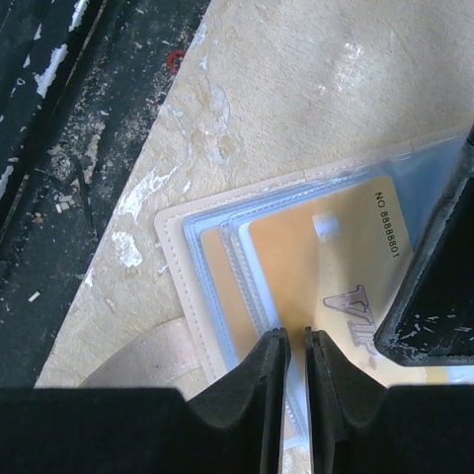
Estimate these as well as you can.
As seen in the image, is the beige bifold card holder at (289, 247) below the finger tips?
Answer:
No.
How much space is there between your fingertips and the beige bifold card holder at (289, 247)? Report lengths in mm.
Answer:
35 mm.
